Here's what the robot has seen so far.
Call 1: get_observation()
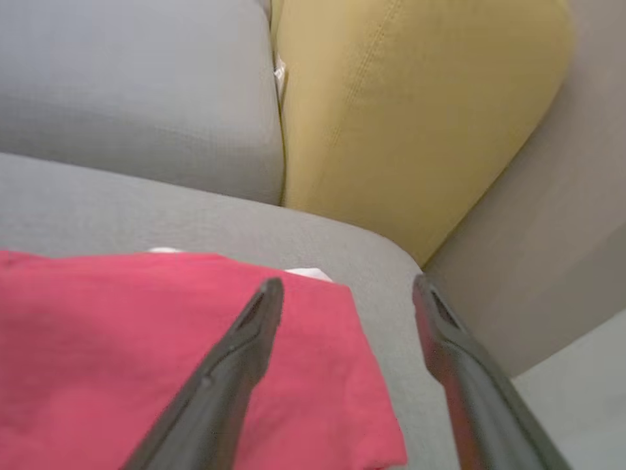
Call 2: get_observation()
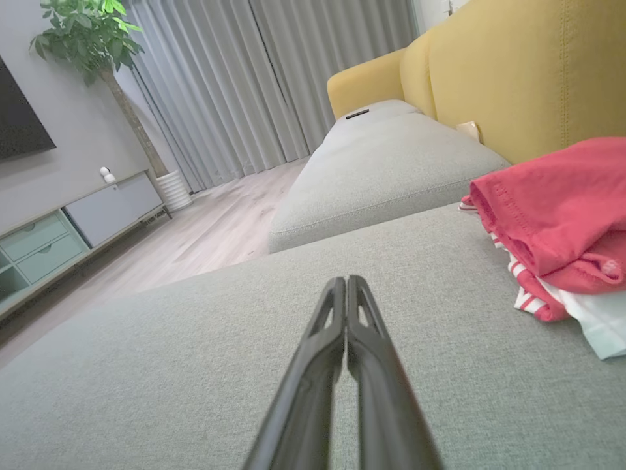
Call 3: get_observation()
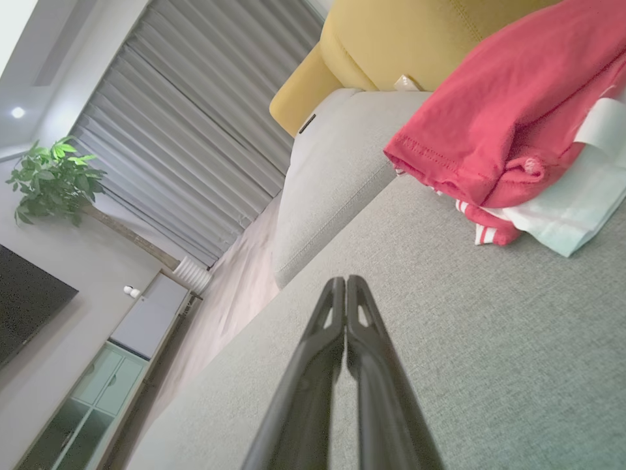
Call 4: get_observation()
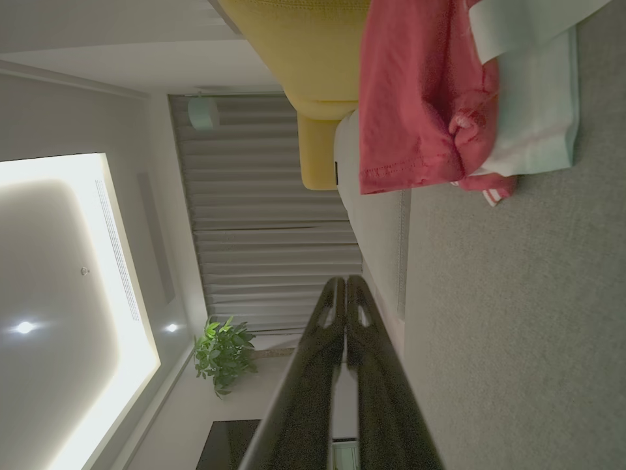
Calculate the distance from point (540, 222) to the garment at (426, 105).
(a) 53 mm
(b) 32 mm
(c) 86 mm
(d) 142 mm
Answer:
(c)
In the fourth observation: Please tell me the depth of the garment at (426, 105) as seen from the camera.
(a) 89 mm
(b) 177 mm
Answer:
(b)
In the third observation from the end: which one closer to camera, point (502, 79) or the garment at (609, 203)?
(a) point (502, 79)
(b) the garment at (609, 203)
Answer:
(b)
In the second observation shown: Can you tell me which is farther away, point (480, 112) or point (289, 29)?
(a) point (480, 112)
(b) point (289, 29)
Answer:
(b)
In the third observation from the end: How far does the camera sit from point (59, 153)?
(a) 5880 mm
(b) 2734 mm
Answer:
(b)
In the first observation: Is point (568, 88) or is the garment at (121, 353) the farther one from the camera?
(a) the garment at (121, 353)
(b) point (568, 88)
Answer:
(b)
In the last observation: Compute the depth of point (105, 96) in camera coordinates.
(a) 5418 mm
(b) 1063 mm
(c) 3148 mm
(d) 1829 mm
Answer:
(c)
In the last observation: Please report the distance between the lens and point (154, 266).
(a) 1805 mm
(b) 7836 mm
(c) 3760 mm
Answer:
(c)
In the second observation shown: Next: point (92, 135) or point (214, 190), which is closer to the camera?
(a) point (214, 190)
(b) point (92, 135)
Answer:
(b)
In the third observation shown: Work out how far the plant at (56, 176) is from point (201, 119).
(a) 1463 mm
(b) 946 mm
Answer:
(a)
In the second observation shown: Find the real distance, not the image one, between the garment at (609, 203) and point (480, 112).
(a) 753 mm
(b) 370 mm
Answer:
(a)
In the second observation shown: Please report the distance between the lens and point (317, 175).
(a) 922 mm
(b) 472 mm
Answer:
(a)
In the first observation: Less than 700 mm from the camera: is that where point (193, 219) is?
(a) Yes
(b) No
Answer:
(a)
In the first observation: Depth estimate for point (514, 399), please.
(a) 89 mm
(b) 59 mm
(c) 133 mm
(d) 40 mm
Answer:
(b)
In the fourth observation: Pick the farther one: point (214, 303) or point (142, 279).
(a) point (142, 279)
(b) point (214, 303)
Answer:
(b)
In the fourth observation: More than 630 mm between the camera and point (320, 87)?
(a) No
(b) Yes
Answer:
(b)
